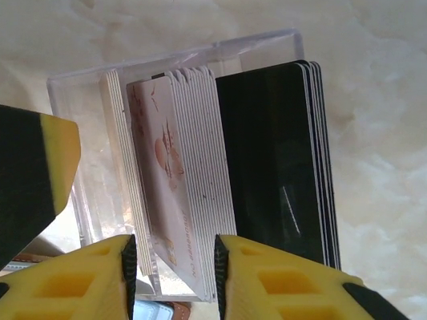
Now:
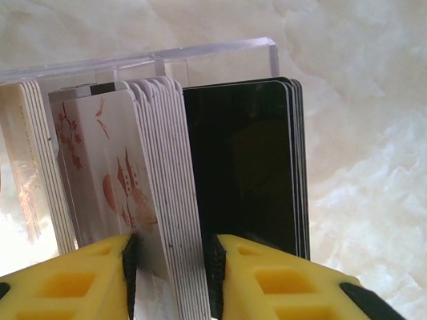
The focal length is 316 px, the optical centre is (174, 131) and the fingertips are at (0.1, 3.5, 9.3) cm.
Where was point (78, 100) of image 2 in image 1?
[142, 84]
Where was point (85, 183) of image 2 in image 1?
[145, 145]
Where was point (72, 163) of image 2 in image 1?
[138, 131]
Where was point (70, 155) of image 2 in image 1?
[137, 125]
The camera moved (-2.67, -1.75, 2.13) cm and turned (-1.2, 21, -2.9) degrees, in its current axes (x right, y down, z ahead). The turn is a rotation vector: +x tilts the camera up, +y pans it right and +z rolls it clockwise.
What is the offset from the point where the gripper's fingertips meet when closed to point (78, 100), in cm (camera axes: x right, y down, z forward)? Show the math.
Match in image 1: (142, 84)
Lens distortion: small
With the camera's turn undone = (142, 84) rotated by (1.2, -21, 2.9) degrees = (17, 66)
Disparity in x = 17 - 78 = -61 px
Pixels from centre = 17 - 174 = -157 px
Depth = (focal length × move right - pixels from centre × move ahead) / disparity = (316 × (-2.67) - (-157) × 2.13) / (-61) = (-843.72 - (-334.41)) / (-61) = -509.31 / (-61) = 8.3 cm
Right of the camera = (x - centre x) × depth / focal length = (78 - 174) × 8.3 / 316 = -2.5 cm
Down from the camera = (y - centre y) × depth / focal length = (100 - 131) × 8.3 / 316 = -0.8 cm
Offset = (right, down, depth) - fingertips = (-2.5, -0.8, 8.3) - (0.1, 3.5, 9.3) = (-2.6, -4.3, -1.0) cm
Between the fingers? no
